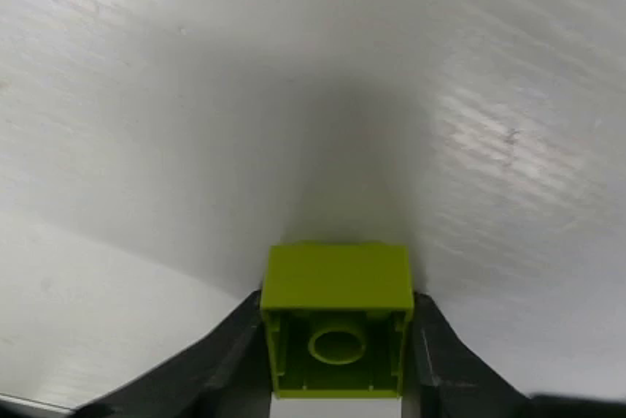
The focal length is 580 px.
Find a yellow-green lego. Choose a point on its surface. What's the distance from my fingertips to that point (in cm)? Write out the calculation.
Where the fingertips would meet: pixel (326, 309), depth ≈ 14.9 cm
Yellow-green lego: pixel (339, 301), depth ≈ 12.0 cm
Ahead = object depth − fingertip depth = 12.0 − 14.9 = -2.9 cm
Right of the fingertips ≈ 0.4 cm
Down from the fingertips ≈ -0.5 cm
Straight-line distance = √(ahead² + right² + down²) = √((-2.9)² + 0.4² + (-0.5)²) = 3.0 cm
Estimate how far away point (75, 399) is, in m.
0.180
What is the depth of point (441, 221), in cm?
13.3
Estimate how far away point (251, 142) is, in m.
0.118
